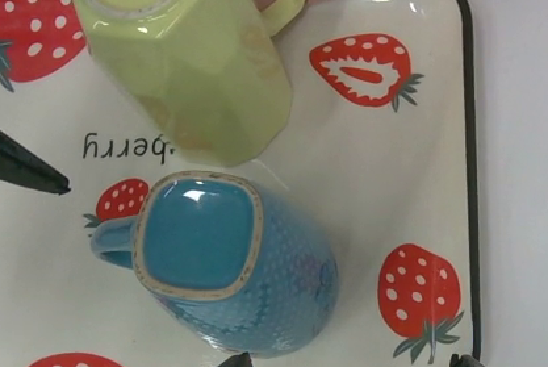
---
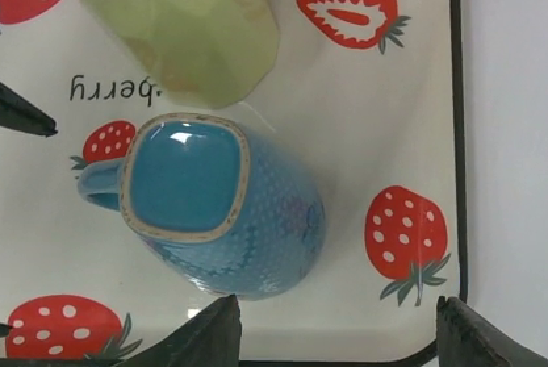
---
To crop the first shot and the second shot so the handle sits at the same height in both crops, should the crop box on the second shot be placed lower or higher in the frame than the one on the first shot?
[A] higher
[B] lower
[A]
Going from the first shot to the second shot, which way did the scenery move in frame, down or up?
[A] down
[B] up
[B]
